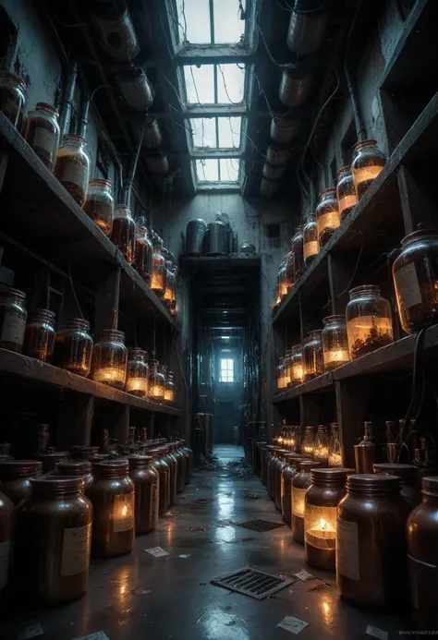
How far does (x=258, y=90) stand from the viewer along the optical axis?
5.96 m

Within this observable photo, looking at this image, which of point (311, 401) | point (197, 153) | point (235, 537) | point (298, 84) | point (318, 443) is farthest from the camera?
point (197, 153)

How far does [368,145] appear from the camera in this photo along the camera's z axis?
3107mm

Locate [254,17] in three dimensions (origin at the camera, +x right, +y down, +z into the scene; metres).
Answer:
(0.46, -3.94, 4.99)

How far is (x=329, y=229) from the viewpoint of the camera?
3.71 metres

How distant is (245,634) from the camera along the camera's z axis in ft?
4.88

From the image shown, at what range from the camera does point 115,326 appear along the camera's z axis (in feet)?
12.3

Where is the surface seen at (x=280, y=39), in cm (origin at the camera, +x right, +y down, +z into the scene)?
(83, -380, 519)

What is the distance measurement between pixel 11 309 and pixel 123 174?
539 centimetres

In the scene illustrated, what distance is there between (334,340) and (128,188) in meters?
4.91

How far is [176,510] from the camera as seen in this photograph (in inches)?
166

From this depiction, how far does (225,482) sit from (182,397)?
191 centimetres

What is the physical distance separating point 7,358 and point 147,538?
6.20 feet

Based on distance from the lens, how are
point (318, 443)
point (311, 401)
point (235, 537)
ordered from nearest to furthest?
point (235, 537) → point (318, 443) → point (311, 401)

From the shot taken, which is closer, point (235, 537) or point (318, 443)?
point (235, 537)

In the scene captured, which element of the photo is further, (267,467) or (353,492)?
(267,467)

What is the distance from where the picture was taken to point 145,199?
8180 mm

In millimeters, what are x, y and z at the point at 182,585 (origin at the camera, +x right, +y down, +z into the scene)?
(-190, 1383, 2002)

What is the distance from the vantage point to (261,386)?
8250 mm

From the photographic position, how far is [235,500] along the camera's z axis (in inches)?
194

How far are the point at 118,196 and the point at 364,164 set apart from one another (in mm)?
4743

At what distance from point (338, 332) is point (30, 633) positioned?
2.70m

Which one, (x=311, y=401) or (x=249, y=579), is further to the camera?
(x=311, y=401)
